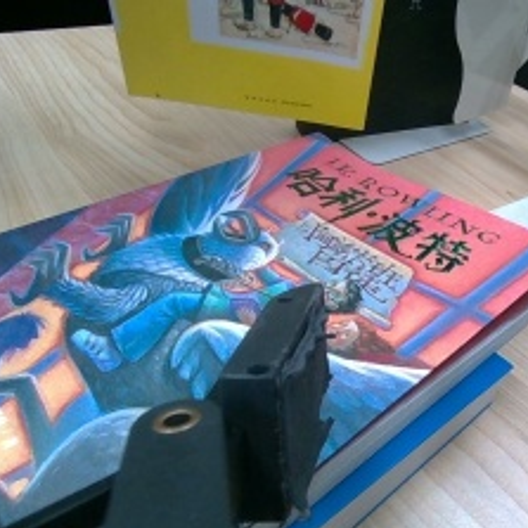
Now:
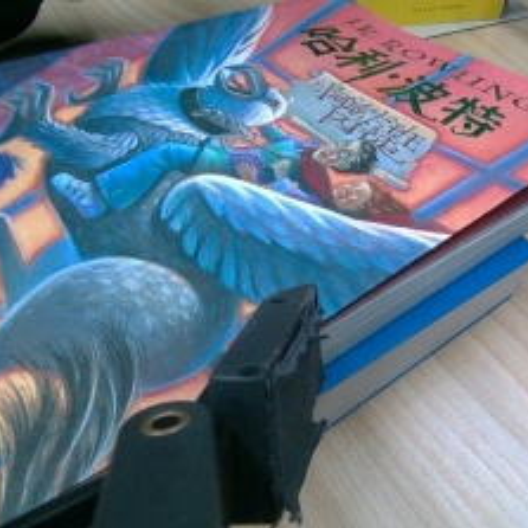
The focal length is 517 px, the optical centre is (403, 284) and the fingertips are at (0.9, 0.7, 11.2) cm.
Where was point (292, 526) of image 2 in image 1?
out of view
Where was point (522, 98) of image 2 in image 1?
[484, 232]
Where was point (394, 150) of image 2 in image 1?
[376, 289]
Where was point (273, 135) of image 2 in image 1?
[268, 278]
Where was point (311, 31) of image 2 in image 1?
[296, 174]
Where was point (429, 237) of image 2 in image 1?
[412, 374]
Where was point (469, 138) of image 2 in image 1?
[442, 274]
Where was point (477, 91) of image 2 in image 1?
[445, 226]
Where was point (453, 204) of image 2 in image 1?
[431, 341]
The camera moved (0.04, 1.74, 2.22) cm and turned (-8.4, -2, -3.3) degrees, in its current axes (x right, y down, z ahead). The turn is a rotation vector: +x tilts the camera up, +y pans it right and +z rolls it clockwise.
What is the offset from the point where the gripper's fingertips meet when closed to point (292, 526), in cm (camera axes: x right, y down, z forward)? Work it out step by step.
Same point in image 1: out of view, so can't triangulate
Depth by eye: about 15.0 cm
Right of the camera = (x - centre x) * depth / focal length = (292 - 403) * 15.0 / 517 = -3.2 cm
Down from the camera = (y - centre y) * depth / focal length = (526 - 284) * 15.0 / 517 = 7.0 cm
From the fingertips = (right, down, depth) - fingertips = (-3.2, 7.0, 15.0) - (0.9, 0.7, 11.2) = (-4.1, 6.3, 3.8) cm
Would the fingertips close on that exact spot? no
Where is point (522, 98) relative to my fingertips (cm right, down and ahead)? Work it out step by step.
Same point in image 1: (484, 232)
Lens distortion: small
Without the rotation = (484, 232) rotated by (8.4, 2, 3.3) degrees = (510, 159)
Disparity in y = 159 - 98 = 61 px
Pixels from centre = 159 - 284 = -125 px
Depth = (focal length * move down - pixels from centre * move ahead) / disparity = (517 * 1.74 - (-125) * 2.22) / 61 = (899.58 - (-277.5)) / 61 = 1177.08 / 61 = 19.3 cm
Right of the camera = (x - centre x) * depth / focal length = (522 - 403) * 19.3 / 517 = 4.4 cm
Down from the camera = (y - centre y) * depth / focal length = (98 - 284) * 19.3 / 517 = -6.9 cm
From the fingertips = (right, down, depth) - fingertips = (4.4, -6.9, 19.3) - (0.9, 0.7, 11.2) = (3.5, -7.6, 8.1) cm
Would the fingertips close on that exact spot? no
